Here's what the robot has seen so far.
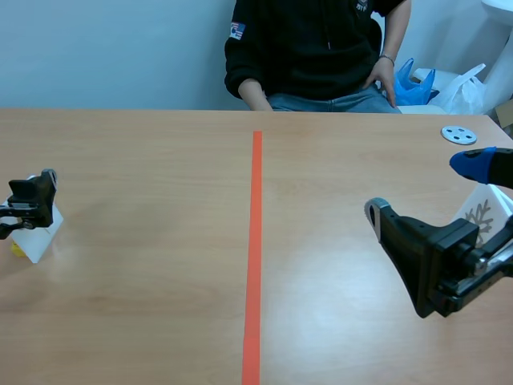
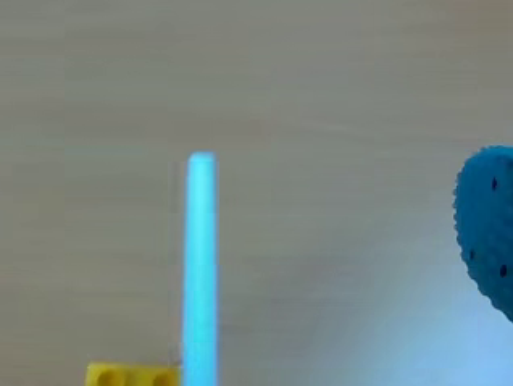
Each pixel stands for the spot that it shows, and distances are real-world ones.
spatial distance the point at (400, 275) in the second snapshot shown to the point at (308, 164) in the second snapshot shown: 6 centimetres.
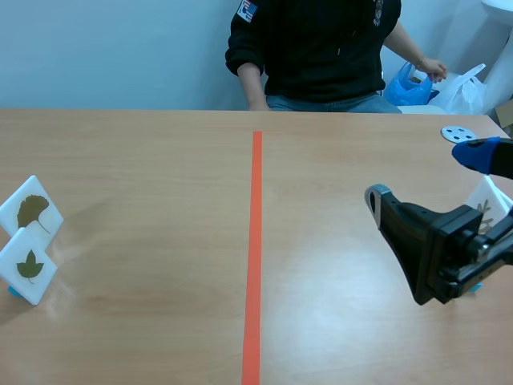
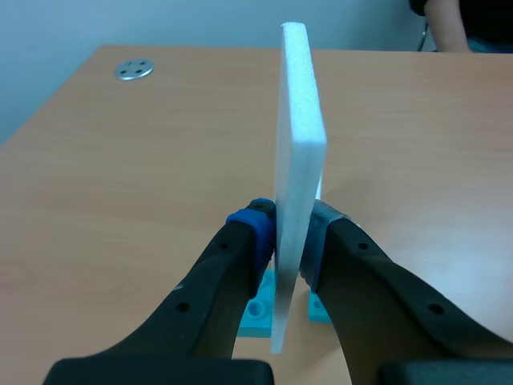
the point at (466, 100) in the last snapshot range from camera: 47 centimetres.
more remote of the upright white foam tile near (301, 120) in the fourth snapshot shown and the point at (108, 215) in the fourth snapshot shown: The point at (108, 215) in the fourth snapshot shown.
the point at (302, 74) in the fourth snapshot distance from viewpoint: 8 centimetres.
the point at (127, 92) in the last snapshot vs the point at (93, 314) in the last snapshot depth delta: 24 centimetres.
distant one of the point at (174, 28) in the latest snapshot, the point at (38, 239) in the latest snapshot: The point at (174, 28) in the latest snapshot.
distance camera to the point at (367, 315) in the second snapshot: 24 centimetres.
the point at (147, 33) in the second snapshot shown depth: 34 centimetres.
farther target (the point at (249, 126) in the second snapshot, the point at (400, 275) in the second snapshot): The point at (249, 126) in the second snapshot.
